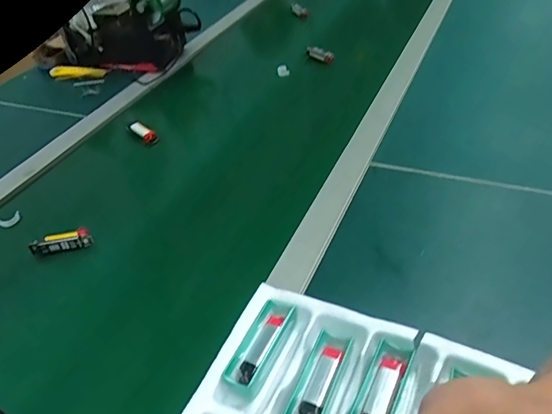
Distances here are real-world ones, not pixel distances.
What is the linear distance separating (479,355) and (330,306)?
0.387 feet

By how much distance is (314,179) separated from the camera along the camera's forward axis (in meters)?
1.06

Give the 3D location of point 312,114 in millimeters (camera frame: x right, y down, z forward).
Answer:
(82, -206, 1002)

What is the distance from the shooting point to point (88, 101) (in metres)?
0.84

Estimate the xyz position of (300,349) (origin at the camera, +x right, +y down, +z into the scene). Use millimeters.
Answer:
(20, 115, 362)

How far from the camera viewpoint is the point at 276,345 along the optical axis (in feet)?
1.23

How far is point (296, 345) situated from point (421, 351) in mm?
98

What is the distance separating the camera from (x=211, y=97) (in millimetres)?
972

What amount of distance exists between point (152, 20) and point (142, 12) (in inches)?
0.78

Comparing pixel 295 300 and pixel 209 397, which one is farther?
pixel 295 300

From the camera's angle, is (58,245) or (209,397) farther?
(58,245)

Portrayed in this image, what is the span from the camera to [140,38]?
2.653 ft

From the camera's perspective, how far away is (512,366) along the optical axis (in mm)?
324

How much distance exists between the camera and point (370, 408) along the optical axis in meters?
0.32

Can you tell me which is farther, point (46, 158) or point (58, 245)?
point (46, 158)

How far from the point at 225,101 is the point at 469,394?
0.91 metres

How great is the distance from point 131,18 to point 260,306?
645 millimetres

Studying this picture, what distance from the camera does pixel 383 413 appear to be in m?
0.32

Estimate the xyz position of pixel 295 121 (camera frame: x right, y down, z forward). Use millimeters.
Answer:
(44, -193, 1014)

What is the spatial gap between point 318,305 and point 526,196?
279 millimetres

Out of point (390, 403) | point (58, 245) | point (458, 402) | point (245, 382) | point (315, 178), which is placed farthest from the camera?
point (315, 178)

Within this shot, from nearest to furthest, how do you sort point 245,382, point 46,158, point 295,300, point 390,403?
1. point 390,403
2. point 245,382
3. point 295,300
4. point 46,158

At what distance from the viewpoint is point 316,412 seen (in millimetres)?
326
